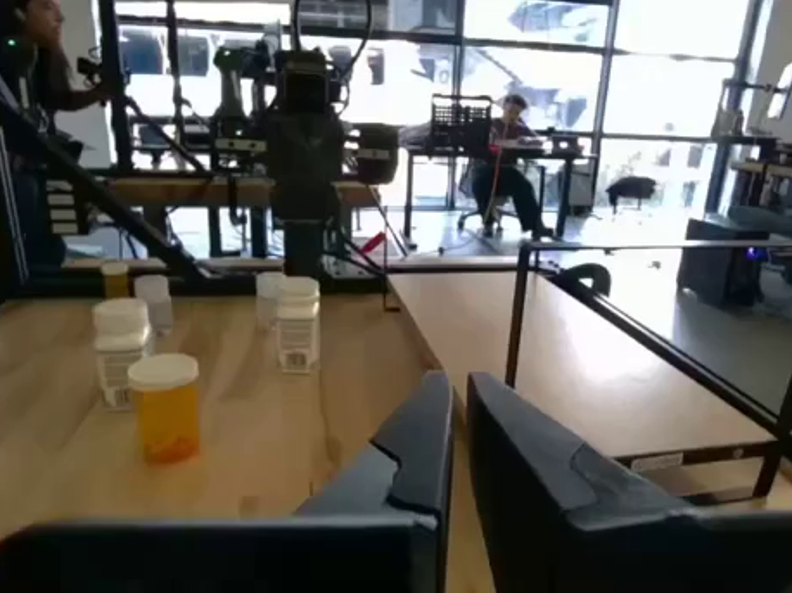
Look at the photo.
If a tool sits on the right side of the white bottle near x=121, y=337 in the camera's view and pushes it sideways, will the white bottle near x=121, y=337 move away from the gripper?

yes

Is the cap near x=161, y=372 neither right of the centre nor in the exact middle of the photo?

yes

